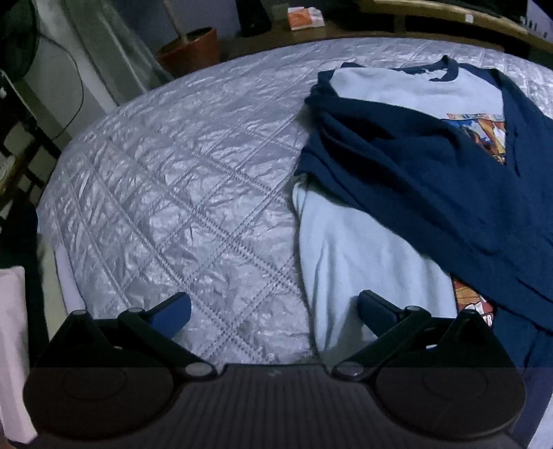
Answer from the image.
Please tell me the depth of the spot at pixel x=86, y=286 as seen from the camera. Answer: Looking through the camera, the spot at pixel x=86, y=286 is about 185 mm away.
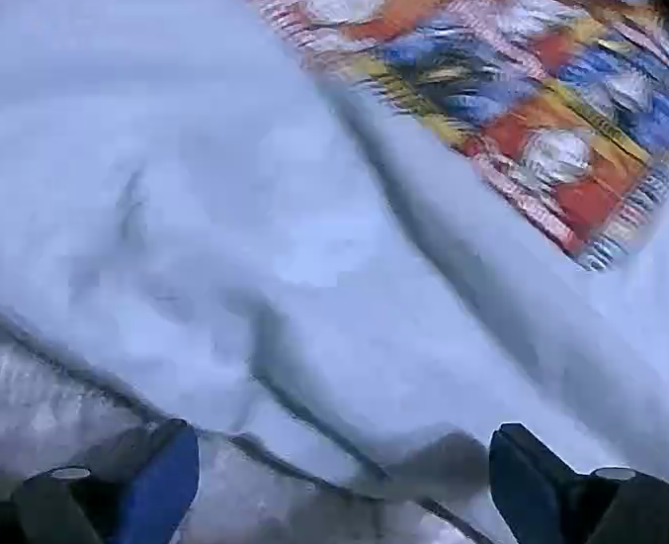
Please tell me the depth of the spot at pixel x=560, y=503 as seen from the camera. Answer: Looking through the camera, the spot at pixel x=560, y=503 is about 98 mm away.
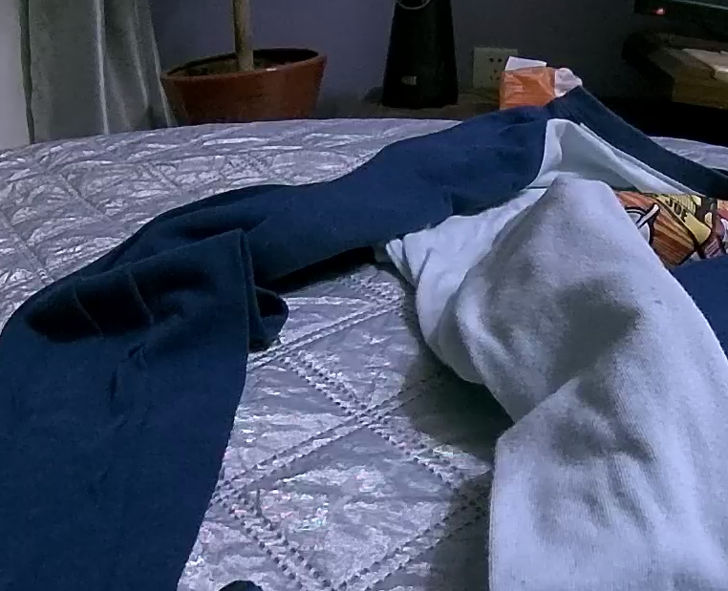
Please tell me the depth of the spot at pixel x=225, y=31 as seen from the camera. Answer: Looking through the camera, the spot at pixel x=225, y=31 is about 1247 mm away.
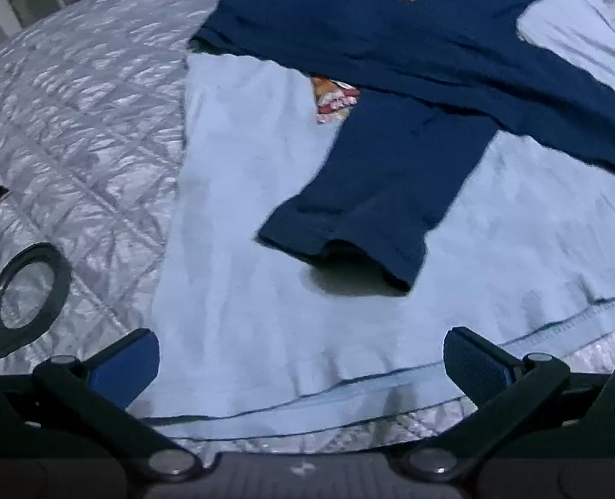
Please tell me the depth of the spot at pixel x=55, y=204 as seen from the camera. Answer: Looking through the camera, the spot at pixel x=55, y=204 is about 269 mm away.
